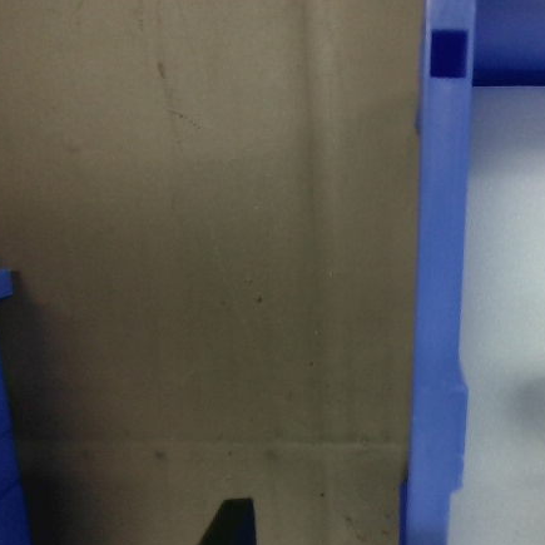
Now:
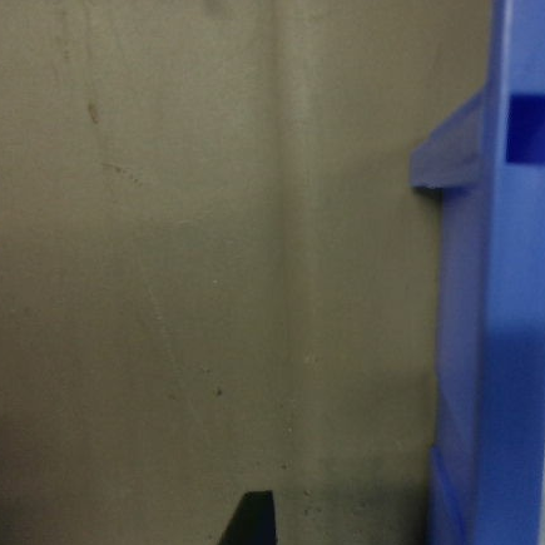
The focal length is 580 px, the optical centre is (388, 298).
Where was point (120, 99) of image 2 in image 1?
[183, 58]
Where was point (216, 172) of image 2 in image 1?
[257, 117]
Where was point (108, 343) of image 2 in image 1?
[172, 257]
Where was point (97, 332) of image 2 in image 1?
[163, 248]
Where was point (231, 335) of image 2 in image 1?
[268, 251]
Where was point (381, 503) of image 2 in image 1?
[390, 394]
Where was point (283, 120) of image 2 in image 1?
[311, 74]
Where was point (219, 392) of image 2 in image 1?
[259, 299]
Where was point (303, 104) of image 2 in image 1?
[327, 60]
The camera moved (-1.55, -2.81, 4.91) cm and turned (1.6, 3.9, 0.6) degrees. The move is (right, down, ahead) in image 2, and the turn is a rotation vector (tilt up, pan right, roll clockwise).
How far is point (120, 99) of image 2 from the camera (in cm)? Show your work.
Match in image 1: (183, 58)
Lens distortion: small
Without the rotation = (183, 58) rotated by (-1.6, -3.9, -0.6) degrees = (138, 73)
Disparity in y = 73 - 99 = -26 px
Pixels from centre = 73 - 298 = -225 px
Depth = (focal length * move down - pixels from centre * move ahead) / disparity = (580 * (-2.81) - (-225) * 4.91) / (-26) = (-1629.8 - (-1104.75)) / (-26) = -525.05 / (-26) = 20.2 cm
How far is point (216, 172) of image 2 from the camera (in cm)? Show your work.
Match in image 1: (257, 117)
Lens distortion: small
Without the rotation = (257, 117) rotated by (-1.6, -3.9, -0.6) degrees = (214, 133)
Disparity in y = 133 - 172 = -39 px
Pixels from centre = 133 - 298 = -165 px
Depth = (focal length * move down - pixels from centre * move ahead) / disparity = (580 * (-2.81) - (-165) * 4.91) / (-39) = (-1629.8 - (-810.15)) / (-39) = -819.65 / (-39) = 21.0 cm
